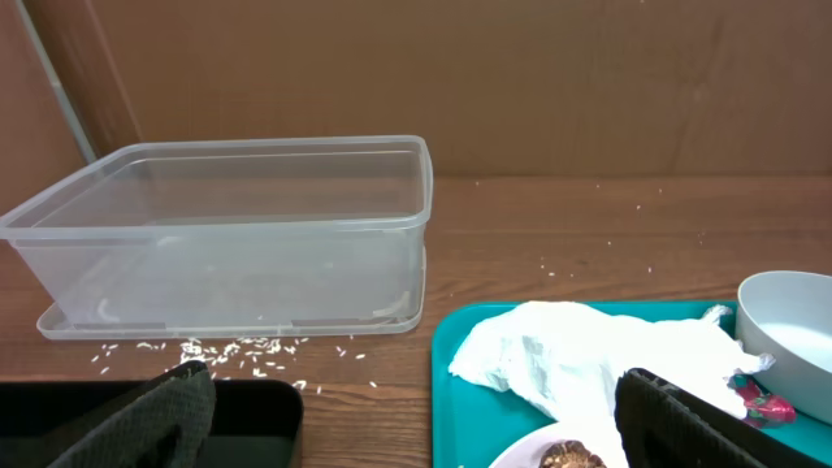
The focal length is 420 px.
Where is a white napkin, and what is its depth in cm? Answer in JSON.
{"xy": [553, 351], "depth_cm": 26.4}
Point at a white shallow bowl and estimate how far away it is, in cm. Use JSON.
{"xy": [784, 313], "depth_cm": 32.1}
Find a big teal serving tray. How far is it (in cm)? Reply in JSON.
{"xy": [484, 417], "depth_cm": 26.8}
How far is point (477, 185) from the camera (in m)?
0.586
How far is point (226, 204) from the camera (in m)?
0.470
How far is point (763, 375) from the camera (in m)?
0.272
